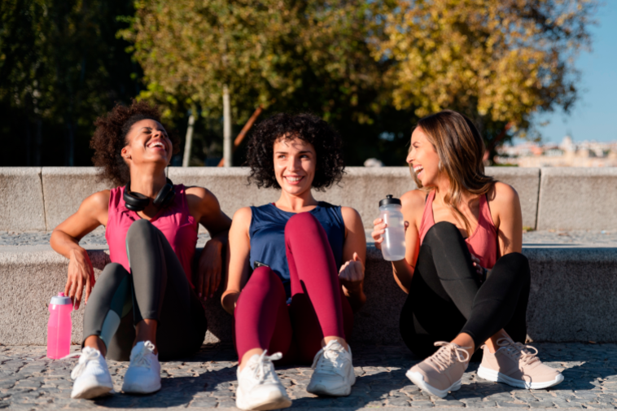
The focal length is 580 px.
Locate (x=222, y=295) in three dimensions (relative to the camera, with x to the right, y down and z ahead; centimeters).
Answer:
(-49, 52, 334)

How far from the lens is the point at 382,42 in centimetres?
1912

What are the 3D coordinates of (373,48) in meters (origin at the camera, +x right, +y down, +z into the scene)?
(2.14, -5.20, 19.28)

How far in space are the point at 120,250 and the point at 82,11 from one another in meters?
24.8

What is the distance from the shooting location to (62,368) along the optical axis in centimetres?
324

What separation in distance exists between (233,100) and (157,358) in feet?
50.2

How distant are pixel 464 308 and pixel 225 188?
4.70 m

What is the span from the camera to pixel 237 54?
16007 mm

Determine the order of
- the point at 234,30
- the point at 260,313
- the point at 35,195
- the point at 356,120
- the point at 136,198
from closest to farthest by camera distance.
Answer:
1. the point at 260,313
2. the point at 136,198
3. the point at 35,195
4. the point at 234,30
5. the point at 356,120

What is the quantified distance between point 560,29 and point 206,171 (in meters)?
14.5

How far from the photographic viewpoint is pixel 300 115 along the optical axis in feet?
12.0

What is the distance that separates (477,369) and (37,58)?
931 inches

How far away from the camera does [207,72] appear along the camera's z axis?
53.5 feet

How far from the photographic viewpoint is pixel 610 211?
25.1 ft

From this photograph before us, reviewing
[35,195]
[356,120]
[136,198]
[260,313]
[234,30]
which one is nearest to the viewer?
[260,313]

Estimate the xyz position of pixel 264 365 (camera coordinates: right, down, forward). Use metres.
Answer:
(-0.19, 0.70, 2.53)

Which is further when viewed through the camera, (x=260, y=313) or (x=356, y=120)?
(x=356, y=120)

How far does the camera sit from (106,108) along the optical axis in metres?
27.2

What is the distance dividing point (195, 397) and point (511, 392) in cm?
154

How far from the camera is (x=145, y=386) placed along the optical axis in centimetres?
272

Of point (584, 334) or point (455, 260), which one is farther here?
point (584, 334)

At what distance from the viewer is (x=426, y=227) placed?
334 centimetres
